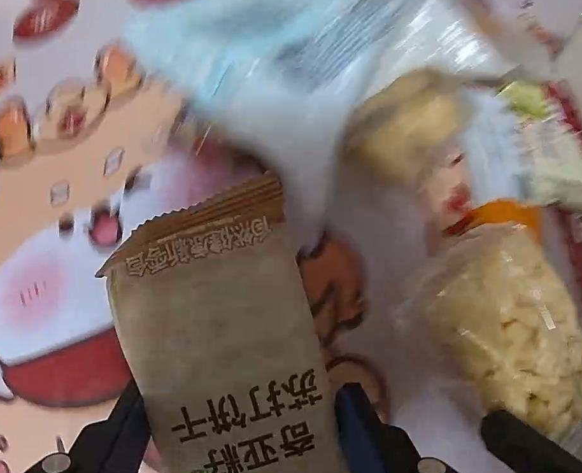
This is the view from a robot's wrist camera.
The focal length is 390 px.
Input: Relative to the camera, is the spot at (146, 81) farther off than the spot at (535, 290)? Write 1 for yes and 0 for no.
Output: 1
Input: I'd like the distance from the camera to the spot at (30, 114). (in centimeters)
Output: 18.0 centimetres
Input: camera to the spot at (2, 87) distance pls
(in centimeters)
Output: 18.5 centimetres
